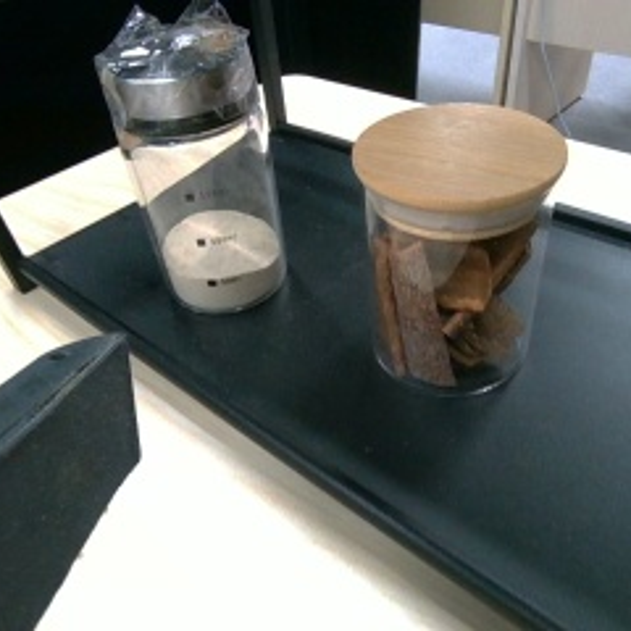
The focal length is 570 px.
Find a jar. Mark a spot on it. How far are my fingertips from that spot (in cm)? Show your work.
Where the fingertips would meet: pixel (391, 349), depth: about 11.2 cm
Jar: pixel (456, 164), depth: about 17.3 cm
Ahead = object depth - fingertip depth = 17.3 - 11.2 = 6.1 cm
Right of the fingertips: about 2.5 cm
Down from the fingertips: about -5.3 cm
Distance = sqrt(ahead^2 + right^2 + down^2) = sqrt(6.1^2 + 2.5^2 + (-5.3)^2) = 8.5 cm
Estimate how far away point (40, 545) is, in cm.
6.8
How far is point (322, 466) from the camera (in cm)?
19.5
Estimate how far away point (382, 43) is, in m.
1.350
